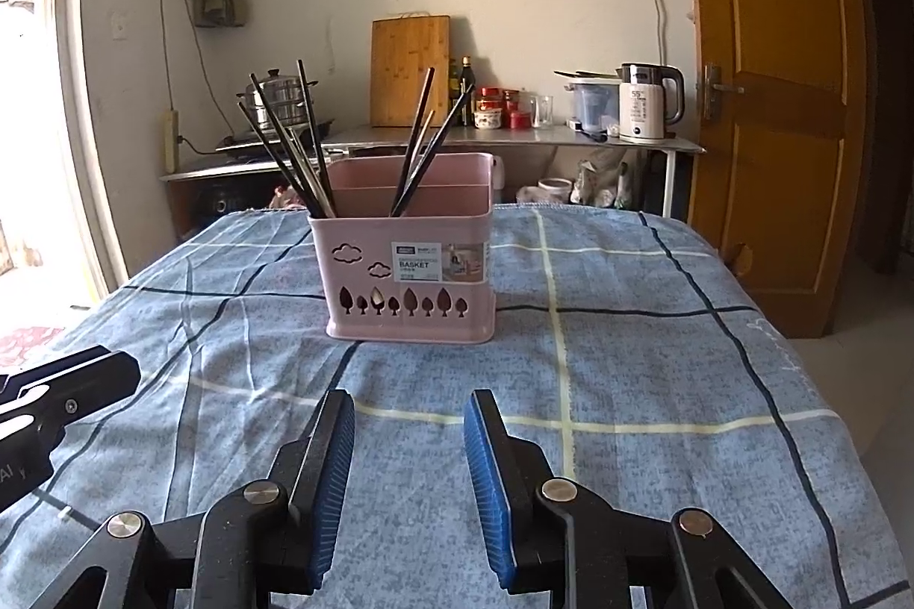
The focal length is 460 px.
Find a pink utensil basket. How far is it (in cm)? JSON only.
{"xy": [406, 278], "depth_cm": 37.1}
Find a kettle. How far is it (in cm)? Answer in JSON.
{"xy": [647, 116], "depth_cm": 112.8}
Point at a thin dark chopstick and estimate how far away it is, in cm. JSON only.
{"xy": [418, 177], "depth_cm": 32.6}
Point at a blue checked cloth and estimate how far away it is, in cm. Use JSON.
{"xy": [630, 355], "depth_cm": 33.0}
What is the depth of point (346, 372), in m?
0.35
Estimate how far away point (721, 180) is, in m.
1.23
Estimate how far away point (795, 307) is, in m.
1.32
